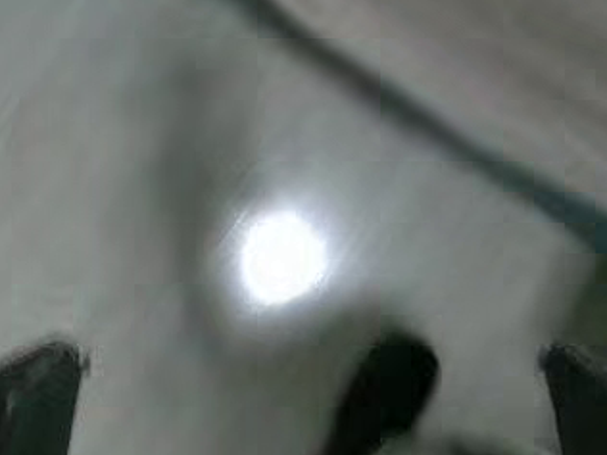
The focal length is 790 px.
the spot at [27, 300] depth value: 635 millimeters
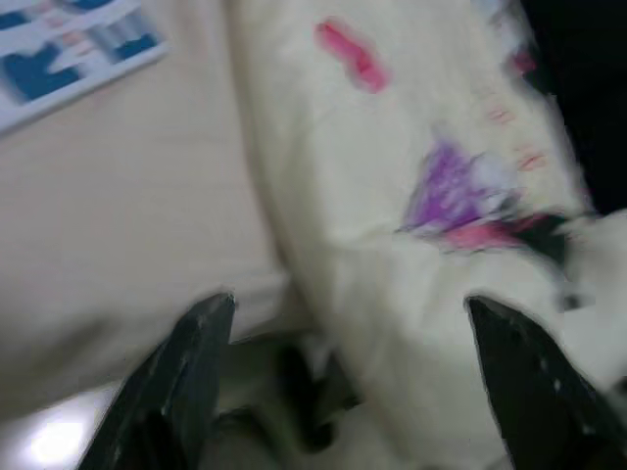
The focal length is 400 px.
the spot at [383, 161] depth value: 301 millimeters
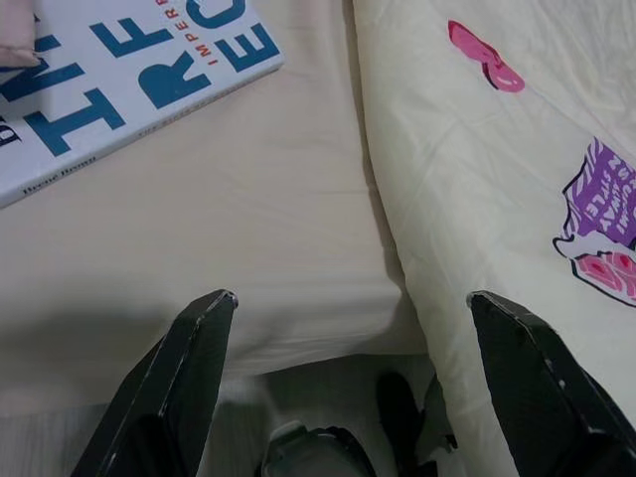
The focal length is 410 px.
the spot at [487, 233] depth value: 242 millimeters
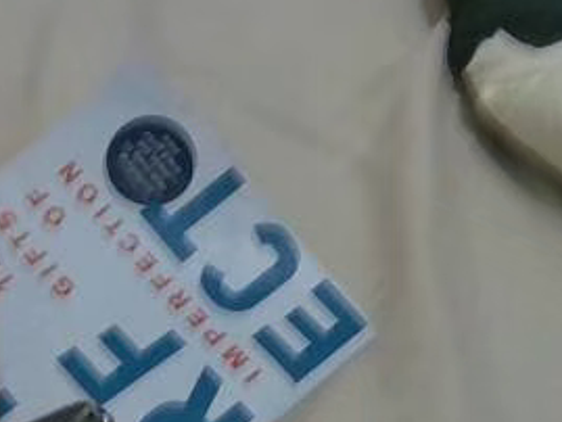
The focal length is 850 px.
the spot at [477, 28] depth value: 428 millimeters
